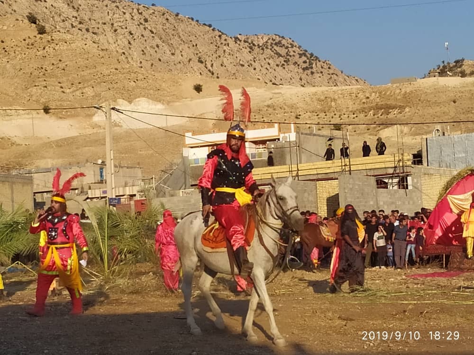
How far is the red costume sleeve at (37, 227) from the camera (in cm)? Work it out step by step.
Endpoints: (29, 229), (45, 229)
Actual span: about 26.2 cm
Span in the image = 45 - 29 = 16 px
Focal length: about 740 px
Distance from the camera = focal length * actual span / span in the image = 740 * 26.2 / 16 = 1211.8 cm
